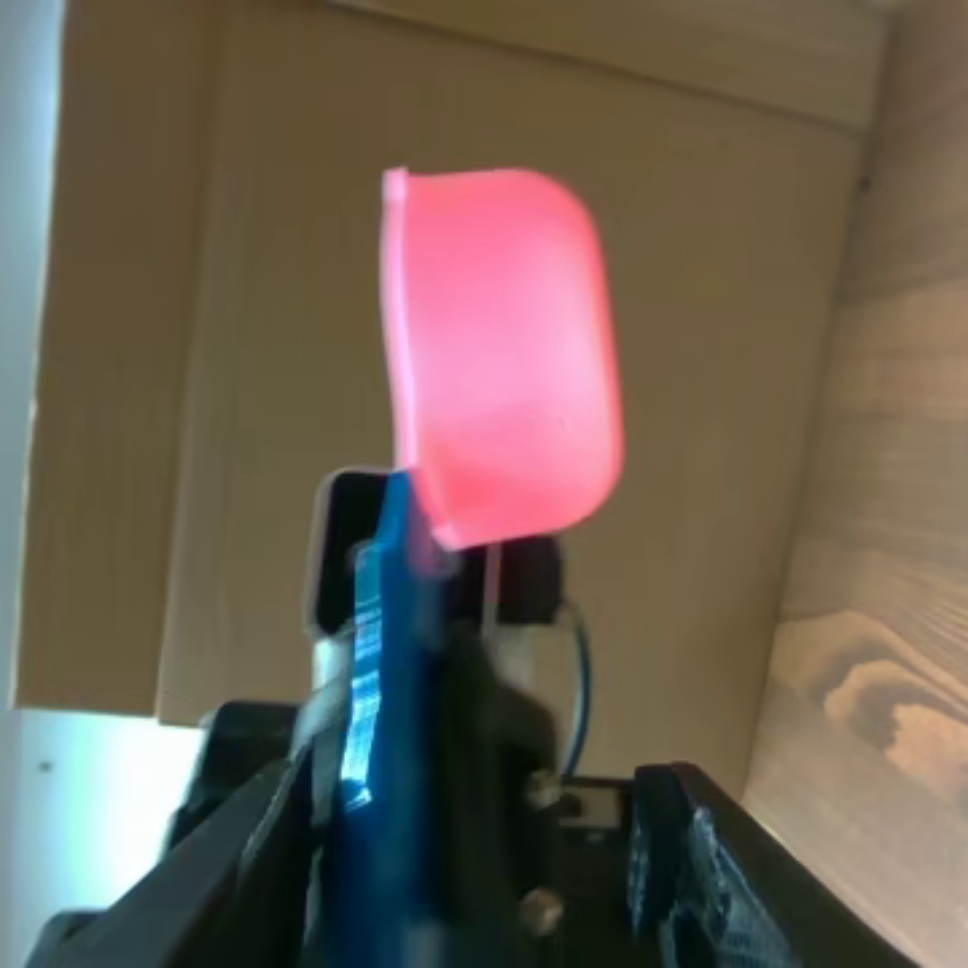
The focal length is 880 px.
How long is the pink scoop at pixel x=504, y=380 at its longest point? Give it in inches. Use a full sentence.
Measured end to end, the pink scoop at pixel x=504, y=380 is approximately 2.4 in.
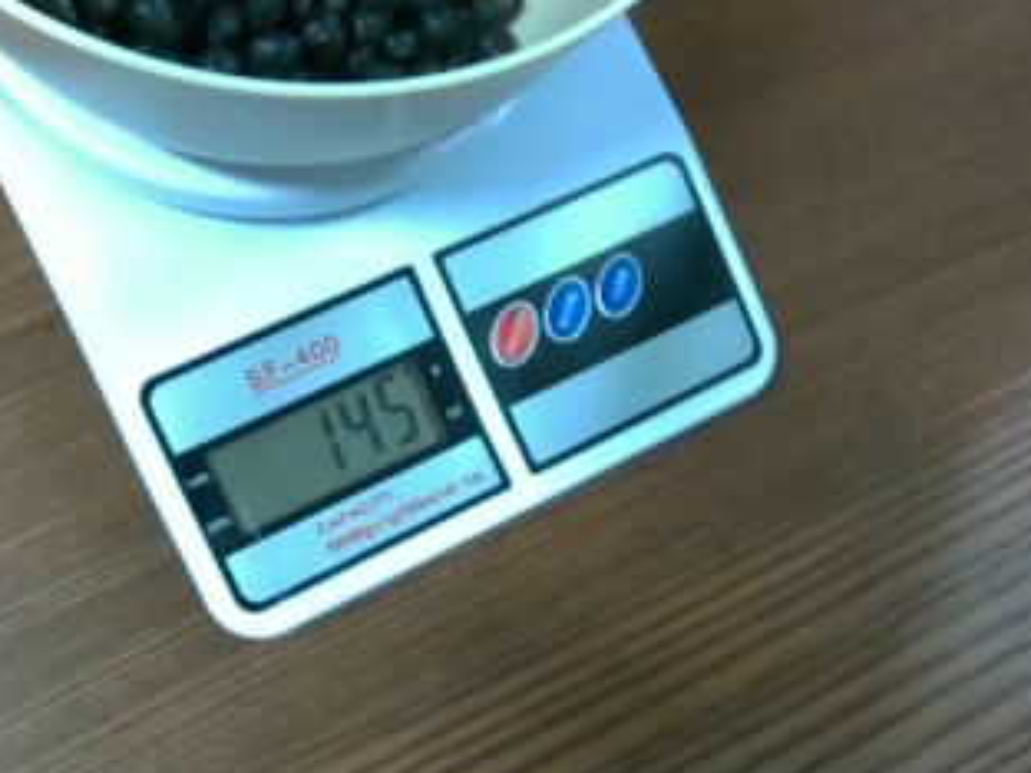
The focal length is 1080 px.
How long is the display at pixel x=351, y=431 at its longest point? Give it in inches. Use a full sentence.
Measured end to end, the display at pixel x=351, y=431 is approximately 2.0 in.
